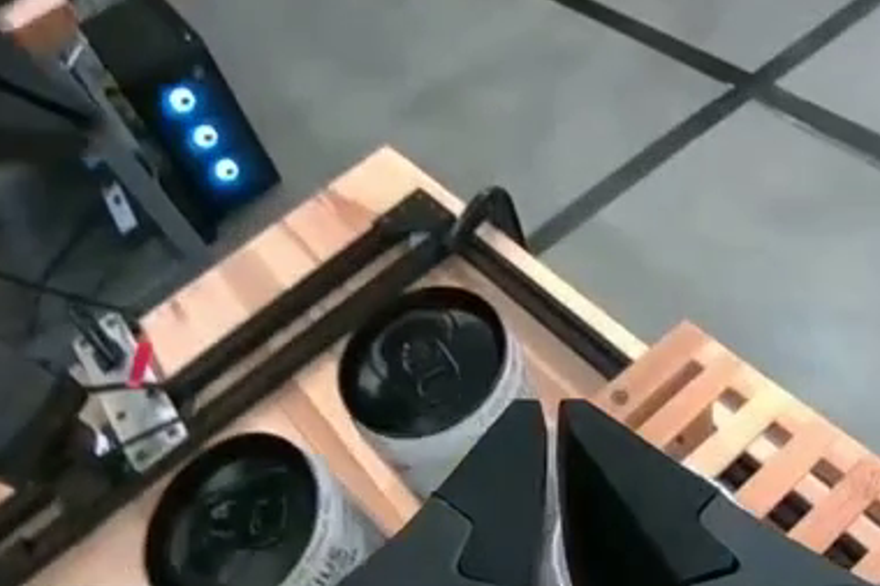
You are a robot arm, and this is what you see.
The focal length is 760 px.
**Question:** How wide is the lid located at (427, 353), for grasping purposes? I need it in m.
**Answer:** roughly 0.053 metres

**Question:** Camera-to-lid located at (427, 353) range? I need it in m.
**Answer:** roughly 0.232 metres

